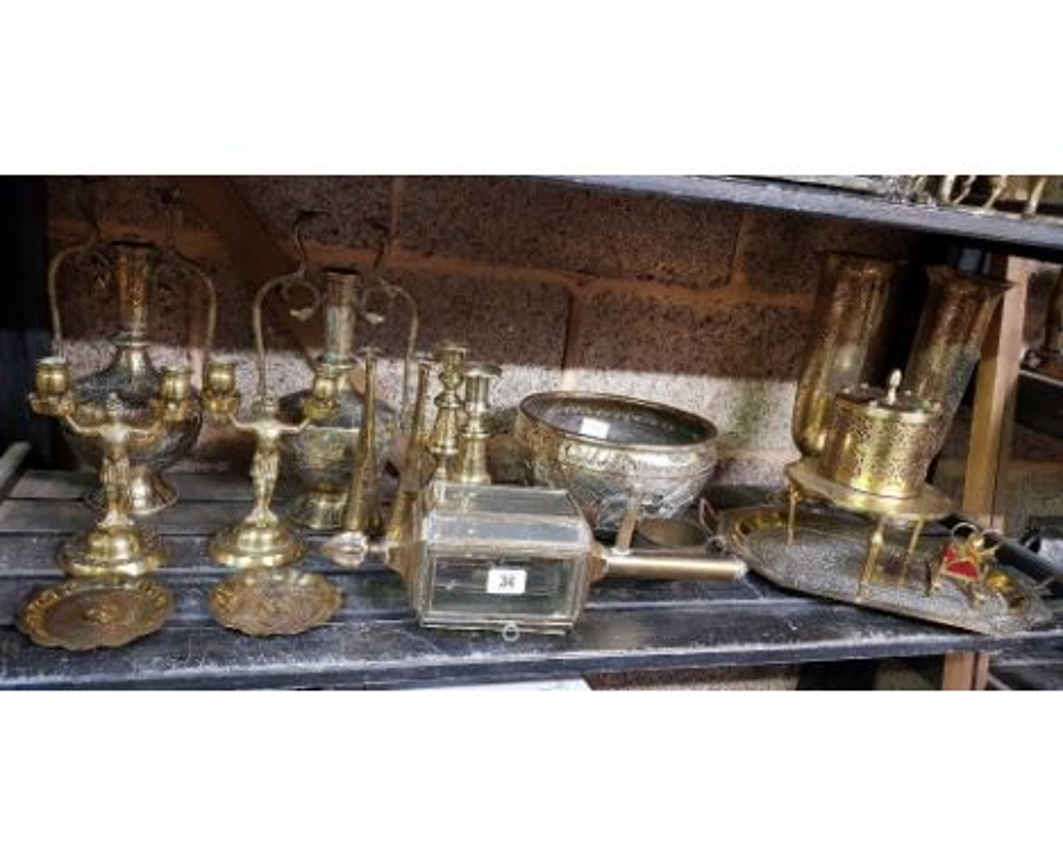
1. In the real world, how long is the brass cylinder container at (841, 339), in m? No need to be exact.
Judging from the image, the brass cylinder container at (841, 339) is about 0.3 meters long.
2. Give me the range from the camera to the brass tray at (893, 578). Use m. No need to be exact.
Looking through the camera, the brass tray at (893, 578) is about 1.7 meters away.
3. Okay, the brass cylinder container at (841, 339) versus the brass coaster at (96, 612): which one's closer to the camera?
Between the brass cylinder container at (841, 339) and the brass coaster at (96, 612), the one more in the foreground is the brass coaster.
